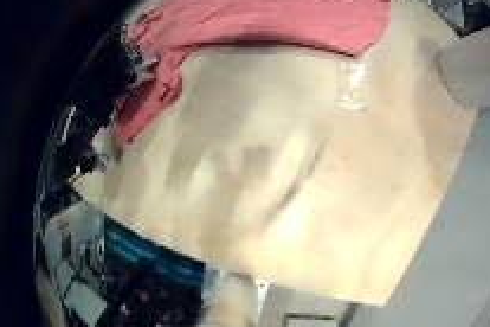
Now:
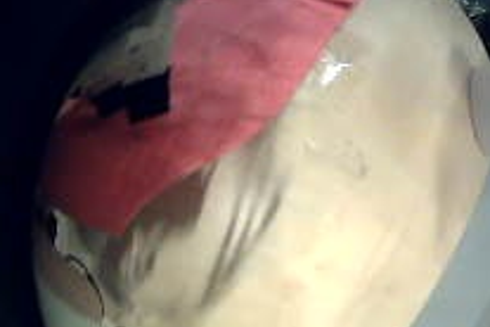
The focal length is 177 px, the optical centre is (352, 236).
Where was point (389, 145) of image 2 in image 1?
[380, 101]
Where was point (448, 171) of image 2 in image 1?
[428, 119]
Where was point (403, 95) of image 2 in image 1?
[386, 77]
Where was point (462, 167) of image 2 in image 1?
[442, 118]
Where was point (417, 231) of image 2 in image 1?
[408, 154]
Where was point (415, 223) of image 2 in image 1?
[406, 148]
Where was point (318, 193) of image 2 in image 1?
[343, 121]
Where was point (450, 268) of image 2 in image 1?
[472, 234]
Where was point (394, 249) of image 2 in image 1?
[391, 162]
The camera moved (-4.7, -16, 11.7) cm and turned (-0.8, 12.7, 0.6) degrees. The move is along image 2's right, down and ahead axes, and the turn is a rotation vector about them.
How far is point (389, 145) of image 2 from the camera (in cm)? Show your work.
In image 1: (380, 101)
Lens distortion: too large to triangulate
Depth by eye ≈ 15.1 cm
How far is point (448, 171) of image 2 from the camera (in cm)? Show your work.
In image 1: (428, 119)
Lens distortion: too large to triangulate
Depth by eye ≈ 21.6 cm
